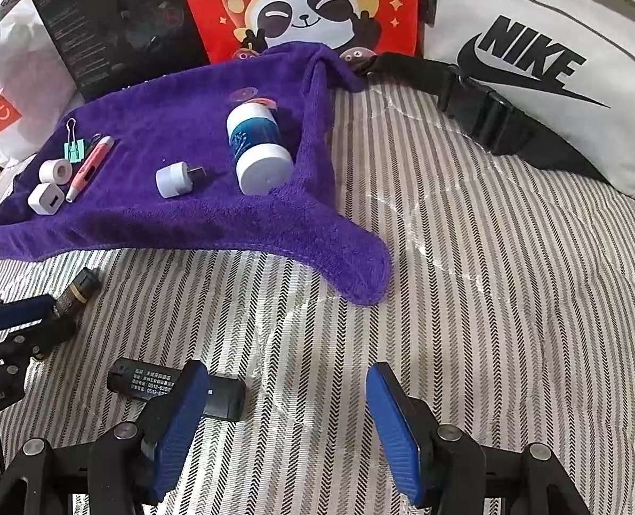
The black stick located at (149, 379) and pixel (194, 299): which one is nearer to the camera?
the black stick located at (149, 379)

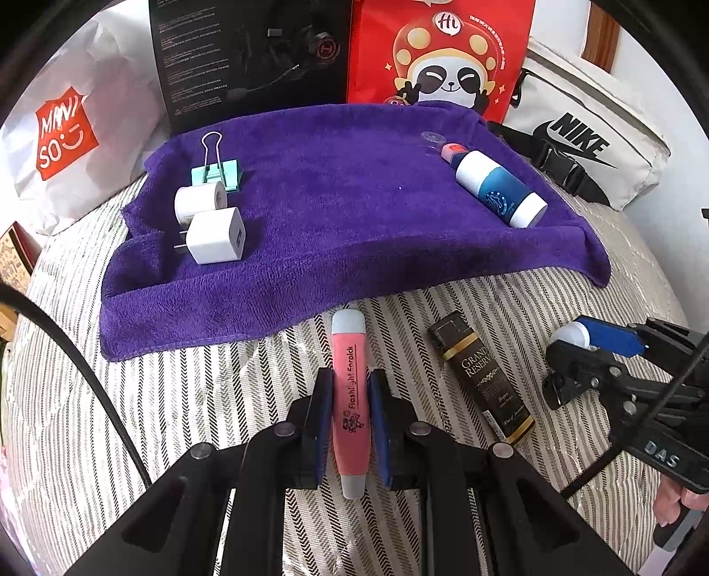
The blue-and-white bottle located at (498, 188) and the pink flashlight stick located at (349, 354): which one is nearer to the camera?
the pink flashlight stick

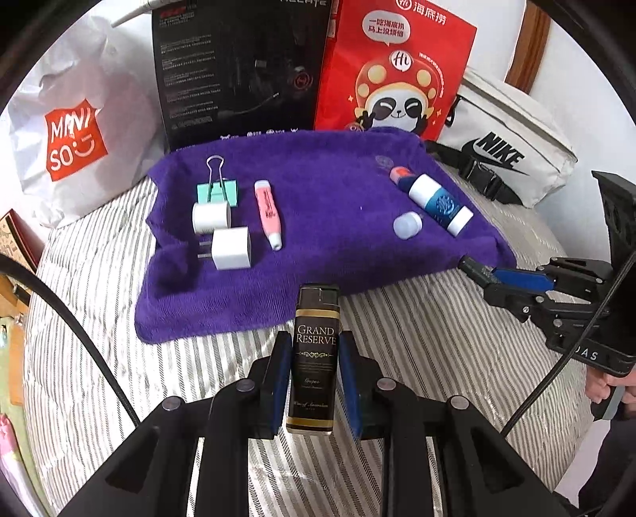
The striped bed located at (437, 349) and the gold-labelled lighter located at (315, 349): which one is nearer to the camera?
the gold-labelled lighter

